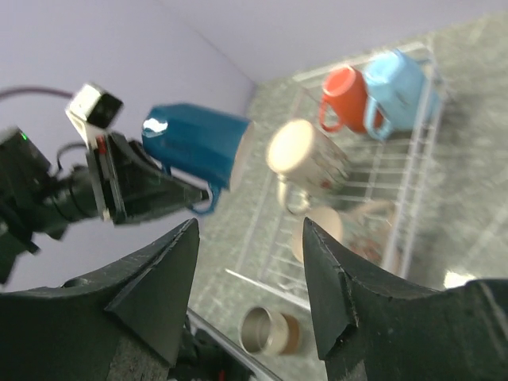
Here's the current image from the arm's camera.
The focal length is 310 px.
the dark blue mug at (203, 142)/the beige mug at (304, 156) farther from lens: The beige mug.
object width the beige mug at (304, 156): 0.114 meters.
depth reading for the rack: 0.549 meters.
